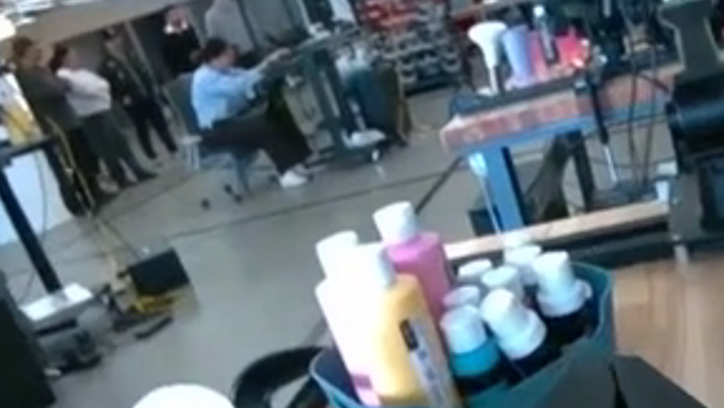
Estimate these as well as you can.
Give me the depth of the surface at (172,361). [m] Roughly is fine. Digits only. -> 3.7
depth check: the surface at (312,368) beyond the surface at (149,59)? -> No
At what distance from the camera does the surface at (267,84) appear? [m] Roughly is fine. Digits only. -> 5.6
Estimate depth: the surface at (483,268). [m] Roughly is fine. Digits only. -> 0.6
